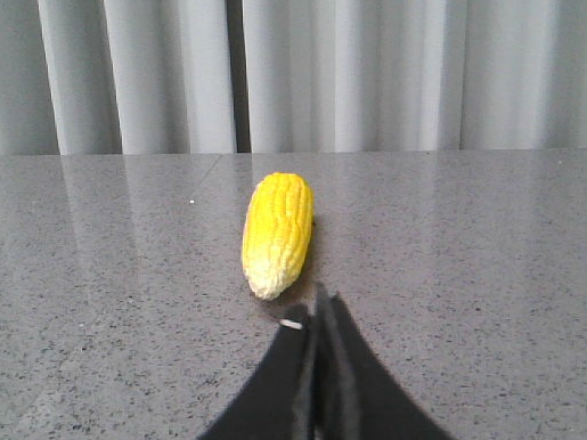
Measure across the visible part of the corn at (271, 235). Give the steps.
Physical span ≈ 4.5 cm
Opposite edges: (244, 233), (309, 239)
Apparent span = √((309 - 244)² + (239 - 233)²) = 65 px
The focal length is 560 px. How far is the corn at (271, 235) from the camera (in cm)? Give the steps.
Distance = focal length × physical span / apparent span = 560 × 4.5 / 65 = 38.8 cm
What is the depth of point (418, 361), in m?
0.299
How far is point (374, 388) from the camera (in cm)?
8.1
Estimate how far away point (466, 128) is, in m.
0.758
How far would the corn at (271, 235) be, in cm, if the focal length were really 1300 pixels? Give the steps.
Distance = focal length × physical span / apparent span = 1300 × 4.5 / 65 = 90.0 cm
